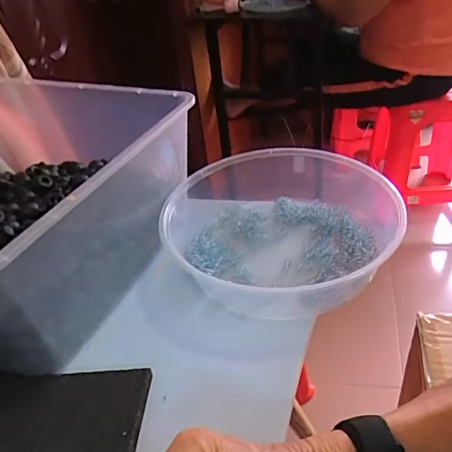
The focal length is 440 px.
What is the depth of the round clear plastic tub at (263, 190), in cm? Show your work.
Opposite edges: (159, 233), (405, 233)
Physical size ≈ 25.9 cm
Size in pixels = 405 - 159 = 246 px
Distance = focal length × physical size / size in pixels = 440 × 25.9 / 246 = 46.3 cm
